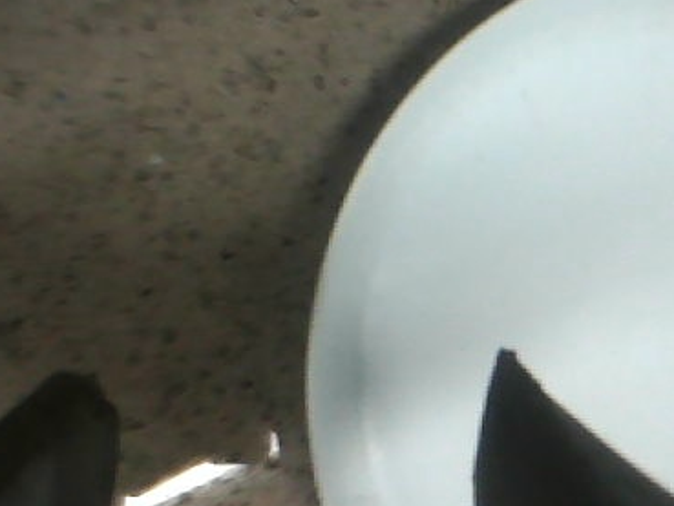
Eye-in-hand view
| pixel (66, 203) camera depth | 6.9 inches. |
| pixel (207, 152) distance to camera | 7.2 inches. |
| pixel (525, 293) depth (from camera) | 7.8 inches. |
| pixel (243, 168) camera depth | 7.3 inches. |
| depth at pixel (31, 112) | 6.8 inches. |
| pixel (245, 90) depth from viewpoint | 7.3 inches. |
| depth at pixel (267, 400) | 7.4 inches. |
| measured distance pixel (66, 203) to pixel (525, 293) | 3.9 inches. |
